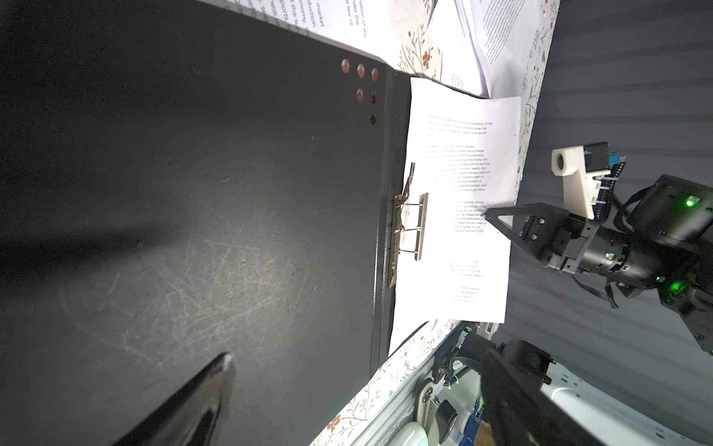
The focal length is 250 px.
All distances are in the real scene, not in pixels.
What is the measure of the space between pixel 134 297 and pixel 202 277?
2.8cm

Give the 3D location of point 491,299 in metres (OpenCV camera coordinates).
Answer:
(0.196, 0.104, 0.364)

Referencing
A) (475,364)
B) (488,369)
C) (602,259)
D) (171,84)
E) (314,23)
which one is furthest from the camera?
(475,364)

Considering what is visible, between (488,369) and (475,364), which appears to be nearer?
(488,369)

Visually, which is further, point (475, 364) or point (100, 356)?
point (475, 364)

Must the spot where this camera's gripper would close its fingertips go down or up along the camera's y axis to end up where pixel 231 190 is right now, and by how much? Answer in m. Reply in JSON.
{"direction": "up", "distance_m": 0.068}

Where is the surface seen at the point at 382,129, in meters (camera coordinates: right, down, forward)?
(0.021, -0.074, 0.211)

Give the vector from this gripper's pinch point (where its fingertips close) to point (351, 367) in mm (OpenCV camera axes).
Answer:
(-5, 87, 164)

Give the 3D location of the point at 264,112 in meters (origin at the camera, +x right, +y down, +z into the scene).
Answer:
(-0.052, -0.058, 0.140)

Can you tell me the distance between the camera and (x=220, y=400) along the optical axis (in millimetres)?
85

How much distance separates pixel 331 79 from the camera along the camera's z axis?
16.5 centimetres

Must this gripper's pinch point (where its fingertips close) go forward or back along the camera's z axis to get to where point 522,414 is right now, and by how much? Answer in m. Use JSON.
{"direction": "back", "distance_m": 0.022}

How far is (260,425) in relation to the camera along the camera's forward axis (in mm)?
189

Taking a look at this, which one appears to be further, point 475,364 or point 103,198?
point 475,364

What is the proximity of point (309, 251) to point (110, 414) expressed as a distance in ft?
0.412

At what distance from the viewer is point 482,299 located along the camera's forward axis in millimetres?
366

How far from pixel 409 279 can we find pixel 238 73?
10.18 inches

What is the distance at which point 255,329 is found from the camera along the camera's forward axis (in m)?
0.168

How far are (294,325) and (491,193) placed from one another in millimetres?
297

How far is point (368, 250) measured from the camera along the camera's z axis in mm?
235

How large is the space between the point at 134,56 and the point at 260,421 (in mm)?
221

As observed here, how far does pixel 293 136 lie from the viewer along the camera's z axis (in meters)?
0.156

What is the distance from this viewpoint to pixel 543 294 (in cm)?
67.4

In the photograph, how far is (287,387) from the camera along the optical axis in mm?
201

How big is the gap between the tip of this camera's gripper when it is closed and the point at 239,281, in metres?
0.094

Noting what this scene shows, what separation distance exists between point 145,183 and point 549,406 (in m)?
0.165

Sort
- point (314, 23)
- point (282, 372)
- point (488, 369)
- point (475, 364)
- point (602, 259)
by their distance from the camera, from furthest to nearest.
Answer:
point (475, 364) > point (602, 259) > point (282, 372) > point (314, 23) > point (488, 369)
